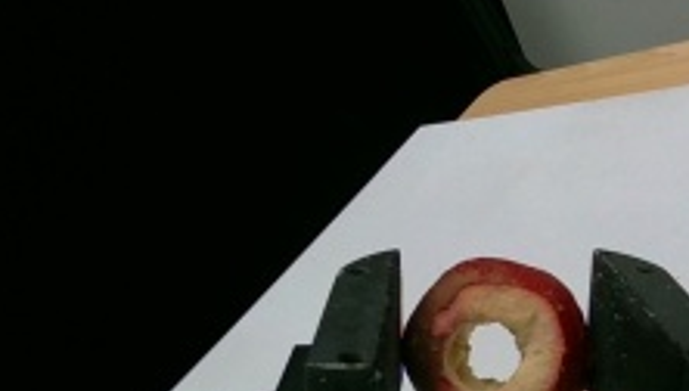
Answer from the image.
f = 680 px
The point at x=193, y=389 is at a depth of 19.3 inches.
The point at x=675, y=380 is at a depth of 2.6 inches.
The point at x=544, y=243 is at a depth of 14.1 inches.
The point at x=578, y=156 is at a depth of 16.1 inches.
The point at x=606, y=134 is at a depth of 16.1 inches.
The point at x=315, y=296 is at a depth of 19.2 inches.
